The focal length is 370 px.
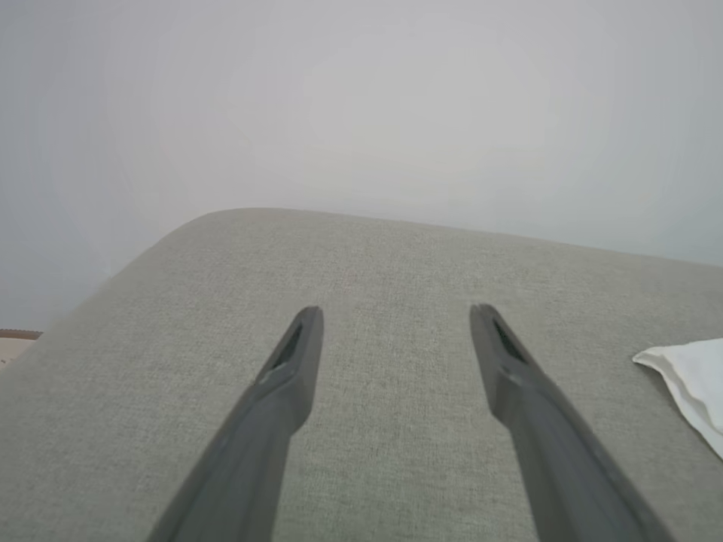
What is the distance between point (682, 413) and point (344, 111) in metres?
0.48

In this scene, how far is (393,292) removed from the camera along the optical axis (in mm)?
308

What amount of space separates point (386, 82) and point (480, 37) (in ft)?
0.41

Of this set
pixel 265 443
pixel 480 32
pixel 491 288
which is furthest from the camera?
pixel 480 32

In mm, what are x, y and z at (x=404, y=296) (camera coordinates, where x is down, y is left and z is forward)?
(21, -36, 304)

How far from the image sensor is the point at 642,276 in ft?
1.07

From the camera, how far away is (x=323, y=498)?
0.18m

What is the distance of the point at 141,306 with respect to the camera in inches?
12.25

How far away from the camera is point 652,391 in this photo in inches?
8.67

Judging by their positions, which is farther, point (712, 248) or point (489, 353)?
point (712, 248)

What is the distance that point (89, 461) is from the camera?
20.5 cm

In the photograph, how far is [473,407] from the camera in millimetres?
217

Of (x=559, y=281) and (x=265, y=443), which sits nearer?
(x=265, y=443)

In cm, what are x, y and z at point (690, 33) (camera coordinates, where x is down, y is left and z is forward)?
(-28.1, -38.5, 37.8)

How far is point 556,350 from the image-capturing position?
25.2 cm

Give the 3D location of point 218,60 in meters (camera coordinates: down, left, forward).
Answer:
(-0.275, 0.187, 0.491)

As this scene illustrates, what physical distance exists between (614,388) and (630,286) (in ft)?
0.44

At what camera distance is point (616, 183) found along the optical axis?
49.4cm

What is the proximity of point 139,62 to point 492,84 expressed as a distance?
1.520 feet

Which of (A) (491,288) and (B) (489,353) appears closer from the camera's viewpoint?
(B) (489,353)

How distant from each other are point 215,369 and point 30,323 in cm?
74.9

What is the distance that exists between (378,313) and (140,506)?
17.5cm

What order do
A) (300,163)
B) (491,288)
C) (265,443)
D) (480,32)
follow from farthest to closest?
1. (300,163)
2. (480,32)
3. (491,288)
4. (265,443)
